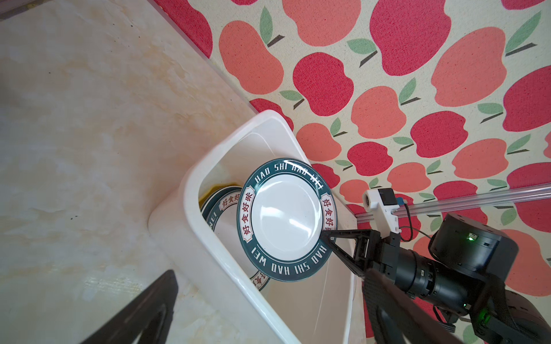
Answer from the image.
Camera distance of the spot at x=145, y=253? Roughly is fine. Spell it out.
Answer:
Twenty-eight centimetres
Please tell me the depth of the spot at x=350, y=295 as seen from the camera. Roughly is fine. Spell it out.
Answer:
Thirty-three centimetres
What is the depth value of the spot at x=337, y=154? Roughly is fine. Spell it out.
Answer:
Seventy-one centimetres
